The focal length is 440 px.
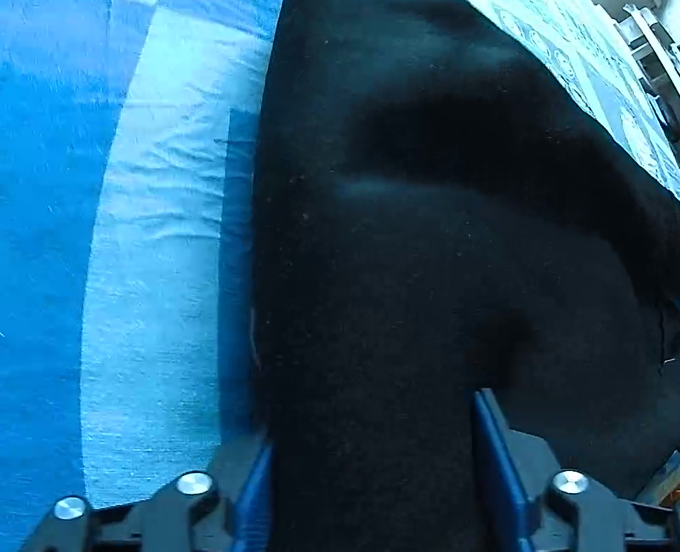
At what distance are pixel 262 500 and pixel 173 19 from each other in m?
0.165

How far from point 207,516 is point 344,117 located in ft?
0.379

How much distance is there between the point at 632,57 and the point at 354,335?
82.19 inches

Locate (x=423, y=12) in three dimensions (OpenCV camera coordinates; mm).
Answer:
(33, -114, 163)

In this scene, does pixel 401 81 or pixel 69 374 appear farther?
pixel 401 81

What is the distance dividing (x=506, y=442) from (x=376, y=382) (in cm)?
3.5

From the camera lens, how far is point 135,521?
68 millimetres

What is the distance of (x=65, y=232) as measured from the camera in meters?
0.101

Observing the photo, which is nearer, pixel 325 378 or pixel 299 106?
pixel 325 378

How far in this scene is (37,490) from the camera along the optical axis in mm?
77

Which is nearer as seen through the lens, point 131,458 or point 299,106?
point 131,458

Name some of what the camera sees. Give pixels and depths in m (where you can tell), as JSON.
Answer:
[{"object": "blue bed", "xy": [30, 130], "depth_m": 0.101}, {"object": "black pants", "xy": [442, 229]}]

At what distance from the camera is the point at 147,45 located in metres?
0.132

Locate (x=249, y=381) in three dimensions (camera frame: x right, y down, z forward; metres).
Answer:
(-0.025, 0.029, 0.118)

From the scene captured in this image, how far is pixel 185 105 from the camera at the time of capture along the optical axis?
0.133m

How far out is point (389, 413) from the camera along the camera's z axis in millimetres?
105

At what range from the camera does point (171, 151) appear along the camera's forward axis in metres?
0.126

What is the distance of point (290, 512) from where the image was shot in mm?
94
